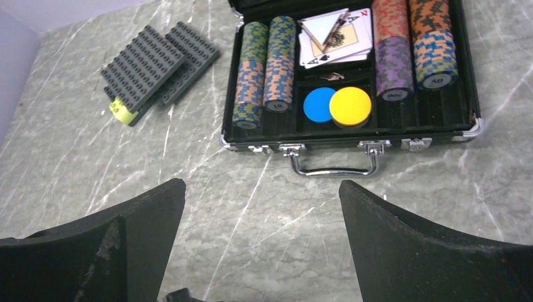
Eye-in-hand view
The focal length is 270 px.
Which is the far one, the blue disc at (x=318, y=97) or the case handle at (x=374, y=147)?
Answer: The blue disc.
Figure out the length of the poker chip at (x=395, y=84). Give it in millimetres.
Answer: 74 millimeters.
